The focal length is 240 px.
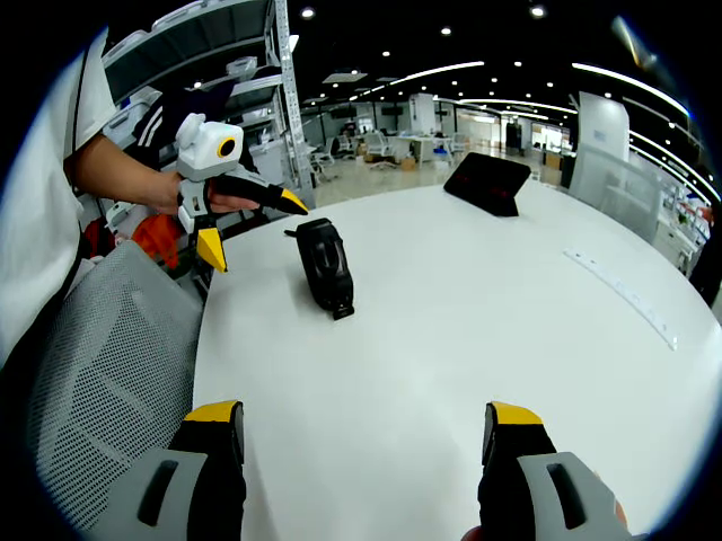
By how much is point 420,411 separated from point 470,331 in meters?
0.10

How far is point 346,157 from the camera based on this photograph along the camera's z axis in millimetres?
4702

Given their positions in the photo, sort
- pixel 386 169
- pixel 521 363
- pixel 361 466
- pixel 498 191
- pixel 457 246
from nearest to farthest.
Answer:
pixel 361 466 → pixel 521 363 → pixel 457 246 → pixel 498 191 → pixel 386 169

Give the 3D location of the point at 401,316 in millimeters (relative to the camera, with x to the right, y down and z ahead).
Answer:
(40, 33, 253)

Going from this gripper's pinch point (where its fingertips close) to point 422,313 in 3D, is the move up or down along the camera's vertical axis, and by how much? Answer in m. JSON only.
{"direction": "up", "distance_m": 0.031}

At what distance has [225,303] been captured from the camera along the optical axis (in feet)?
1.01

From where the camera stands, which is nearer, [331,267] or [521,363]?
[521,363]

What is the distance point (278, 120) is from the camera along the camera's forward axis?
1216 millimetres

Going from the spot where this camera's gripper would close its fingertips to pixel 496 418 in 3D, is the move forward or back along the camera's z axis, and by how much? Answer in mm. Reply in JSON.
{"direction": "back", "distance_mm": 43}

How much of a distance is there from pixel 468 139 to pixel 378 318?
5.58m

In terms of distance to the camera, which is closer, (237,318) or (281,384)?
(281,384)

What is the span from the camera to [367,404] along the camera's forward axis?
0.576 ft

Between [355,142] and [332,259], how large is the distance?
17.555ft

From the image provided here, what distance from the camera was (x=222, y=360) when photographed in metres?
0.22

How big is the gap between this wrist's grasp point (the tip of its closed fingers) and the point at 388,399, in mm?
61

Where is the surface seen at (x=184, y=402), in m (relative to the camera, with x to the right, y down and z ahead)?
(-0.200, 0.131, 0.186)

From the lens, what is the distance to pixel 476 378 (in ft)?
0.58

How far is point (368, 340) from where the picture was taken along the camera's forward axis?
231 mm

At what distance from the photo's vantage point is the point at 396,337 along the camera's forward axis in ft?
0.76

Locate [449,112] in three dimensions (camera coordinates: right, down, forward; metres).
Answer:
(2.020, -4.116, 4.284)

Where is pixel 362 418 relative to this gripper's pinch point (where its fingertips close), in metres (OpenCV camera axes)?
(-0.005, 0.042, 0.040)

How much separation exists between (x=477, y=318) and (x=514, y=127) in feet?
20.52

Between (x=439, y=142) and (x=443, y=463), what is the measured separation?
196.53 inches

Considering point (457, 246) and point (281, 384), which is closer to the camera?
point (281, 384)

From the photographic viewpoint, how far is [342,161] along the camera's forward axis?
4.63 m

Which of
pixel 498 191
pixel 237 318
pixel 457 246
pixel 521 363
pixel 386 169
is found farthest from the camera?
pixel 386 169

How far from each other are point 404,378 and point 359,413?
4.9cm
